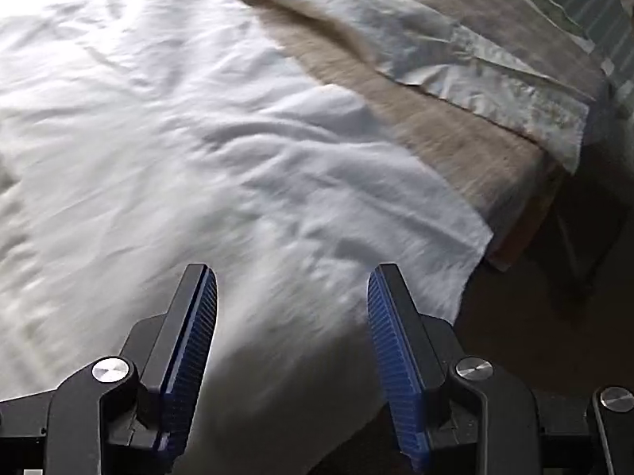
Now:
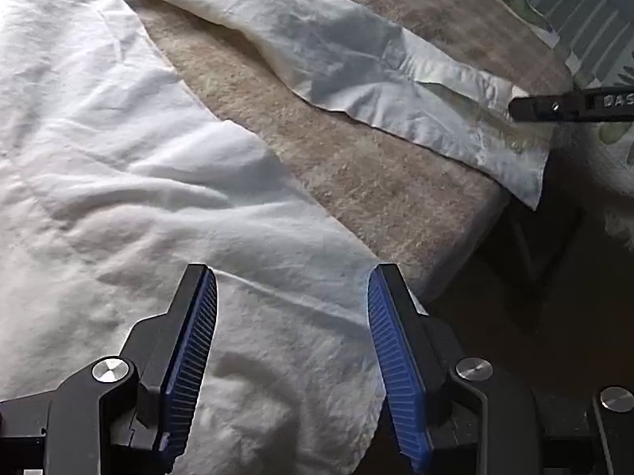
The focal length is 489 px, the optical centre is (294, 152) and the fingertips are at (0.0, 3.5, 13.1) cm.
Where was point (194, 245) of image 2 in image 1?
[315, 162]
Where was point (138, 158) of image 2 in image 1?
[265, 106]
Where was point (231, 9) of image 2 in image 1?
[326, 4]
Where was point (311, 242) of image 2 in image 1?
[402, 169]
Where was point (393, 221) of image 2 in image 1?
[461, 165]
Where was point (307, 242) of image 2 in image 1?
[399, 168]
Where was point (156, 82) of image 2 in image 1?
[270, 56]
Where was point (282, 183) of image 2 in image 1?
[376, 130]
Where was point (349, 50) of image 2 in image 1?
[423, 36]
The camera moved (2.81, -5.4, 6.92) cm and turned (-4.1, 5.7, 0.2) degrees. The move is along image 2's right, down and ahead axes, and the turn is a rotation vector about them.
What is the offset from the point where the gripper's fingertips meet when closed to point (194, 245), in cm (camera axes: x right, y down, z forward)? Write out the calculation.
Same point in image 1: (315, 162)
Lens distortion: small
Corrected for the turn = (315, 162) rotated by (4.1, -5.7, -0.2) degrees = (266, 127)
Disparity in y = 127 − 245 = -118 px
Pixels from centre = 127 − 152 = -25 px
Depth = (focal length × move down − pixels from centre × move ahead) ÷ disparity = (489 × (-5.4) − (-25) × 6.92) ÷ (-118) = (-2640.6 − (-173)) ÷ (-118) = -2467.6 ÷ (-118) = 20.9 cm
Right of the camera ≈ -4.4 cm
Down from the camera ≈ 4.1 cm
Offset = (right, down, depth) − fingertips = (-4.4, 4.1, 20.9) − (0.0, 3.5, 13.1) = (-4.4, 0.6, 7.8) cm
Between the fingers? no
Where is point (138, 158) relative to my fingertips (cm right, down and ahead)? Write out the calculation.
Same point in image 1: (265, 106)
Lens distortion: small
Corrected for the turn = (265, 106) rotated by (4.1, -5.7, -0.2) degrees = (215, 70)
Disparity in y = 70 − 158 = -88 px
Pixels from centre = 70 − 152 = -82 px
Depth = (focal length × move down − pixels from centre × move ahead) ÷ disparity = (489 × (-5.4) − (-82) × 6.92) ÷ (-88) = (-2640.6 − (-567.44)) ÷ (-88) = -2073.16 ÷ (-88) = 23.6 cm
Right of the camera ≈ -7.7 cm
Down from the camera ≈ 0.3 cm
Offset = (right, down, depth) − fingertips = (-7.7, 0.3, 23.6) − (0.0, 3.5, 13.1) = (-7.7, -3.2, 10.5) cm
Between the fingers? no
